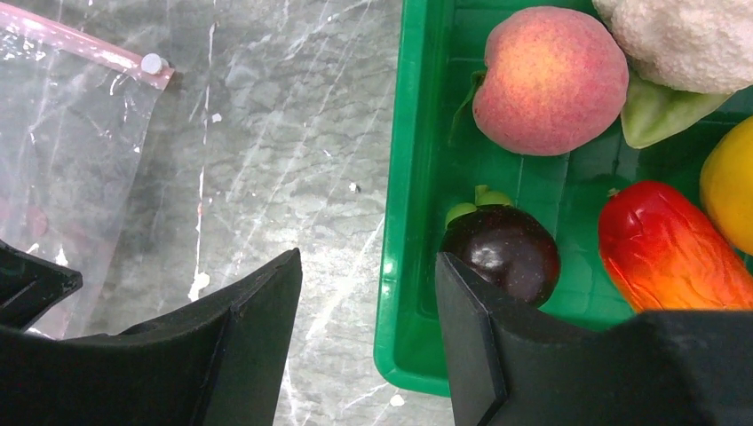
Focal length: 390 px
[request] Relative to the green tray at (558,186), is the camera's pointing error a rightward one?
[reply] no
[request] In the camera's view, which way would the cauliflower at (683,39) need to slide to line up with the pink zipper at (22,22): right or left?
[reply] left
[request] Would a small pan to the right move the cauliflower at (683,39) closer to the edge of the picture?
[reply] no
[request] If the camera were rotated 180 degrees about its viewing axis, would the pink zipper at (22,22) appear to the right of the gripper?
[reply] yes
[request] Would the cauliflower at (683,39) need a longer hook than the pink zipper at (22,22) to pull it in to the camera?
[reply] no
